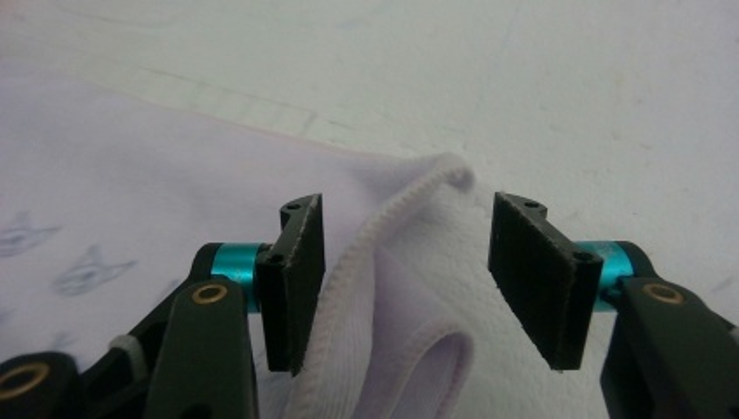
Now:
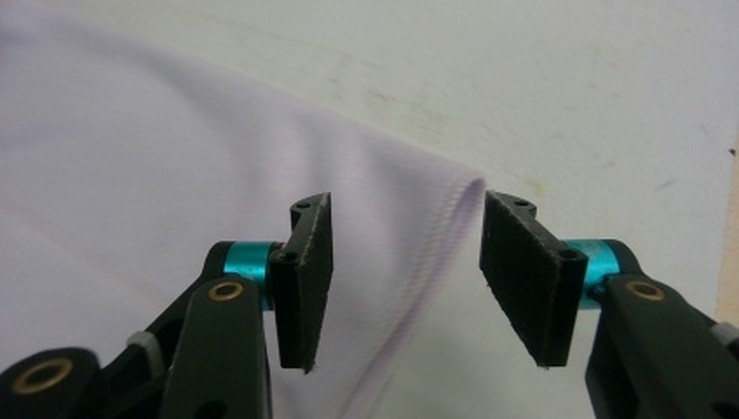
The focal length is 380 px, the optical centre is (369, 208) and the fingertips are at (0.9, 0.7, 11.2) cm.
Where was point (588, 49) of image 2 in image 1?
[607, 80]
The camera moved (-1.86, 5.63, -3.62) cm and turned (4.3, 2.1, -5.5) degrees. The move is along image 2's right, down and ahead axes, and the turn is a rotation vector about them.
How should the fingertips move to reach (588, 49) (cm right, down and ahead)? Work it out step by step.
Match in image 1: (607, 80)
Lens distortion: small
With the camera's turn undone = (607, 80) rotated by (-4.3, -2.1, 5.5) degrees = (593, 135)
Disparity in y = 135 − 49 = 86 px
Pixels from centre = 135 − 208 = -73 px
Depth = (focal length × move down − pixels from centre × move ahead) ÷ disparity = (380 × 5.63 − (-73) × (-3.62)) ÷ 86 = (2139.4 − 264.26) ÷ 86 = 1875.14 ÷ 86 = 21.8 cm
Right of the camera ≈ 12.7 cm
Down from the camera ≈ -9.3 cm
Offset = (right, down, depth) − fingertips = (12.7, -9.3, 21.8) − (0.9, 0.7, 11.2) = (11.8, -10.0, 10.6) cm
Would the fingertips close on that exact spot? no
